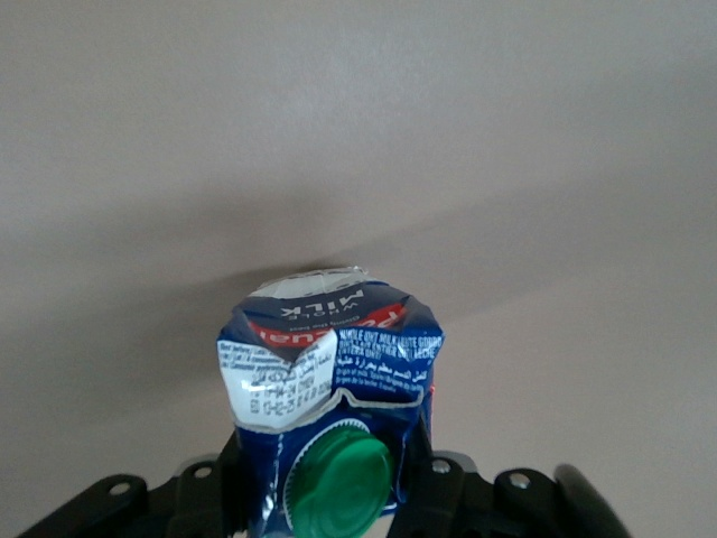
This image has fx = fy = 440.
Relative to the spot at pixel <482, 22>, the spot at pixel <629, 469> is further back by 13.8 cm.
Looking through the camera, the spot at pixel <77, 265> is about 30.2 cm away.
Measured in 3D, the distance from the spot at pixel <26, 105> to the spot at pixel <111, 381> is 19.8 cm.
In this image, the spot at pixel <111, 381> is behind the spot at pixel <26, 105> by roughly 5.6 cm.
